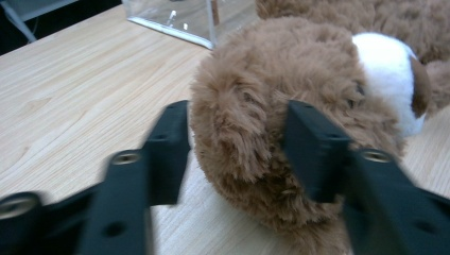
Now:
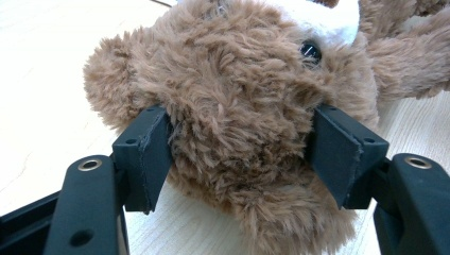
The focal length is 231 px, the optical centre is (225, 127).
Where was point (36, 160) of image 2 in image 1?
hidden
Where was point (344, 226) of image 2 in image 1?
out of view
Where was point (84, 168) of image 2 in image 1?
on the gripper
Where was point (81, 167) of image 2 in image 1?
on the gripper
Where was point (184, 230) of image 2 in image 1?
out of view
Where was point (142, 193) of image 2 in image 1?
on the gripper
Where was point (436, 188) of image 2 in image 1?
on the gripper
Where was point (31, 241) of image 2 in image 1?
on the gripper
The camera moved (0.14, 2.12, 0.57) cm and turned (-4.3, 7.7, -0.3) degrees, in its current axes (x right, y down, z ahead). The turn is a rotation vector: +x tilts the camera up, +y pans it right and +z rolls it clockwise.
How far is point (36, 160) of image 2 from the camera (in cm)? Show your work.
Match in image 1: hidden, so can't triangulate
Estimated depth: about 17.2 cm
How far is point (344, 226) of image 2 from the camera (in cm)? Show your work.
Match in image 1: out of view, so can't triangulate
Estimated depth: about 10.2 cm
